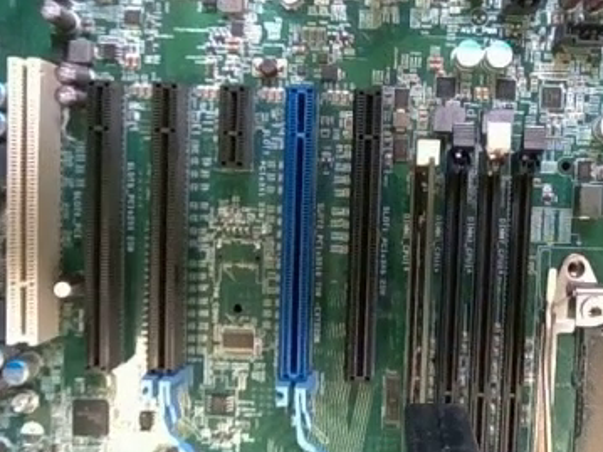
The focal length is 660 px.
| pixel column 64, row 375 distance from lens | 22.0cm. |
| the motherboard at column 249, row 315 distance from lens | 21.3cm. |
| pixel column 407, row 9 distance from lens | 20.3cm. |
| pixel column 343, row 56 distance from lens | 20.6cm. |
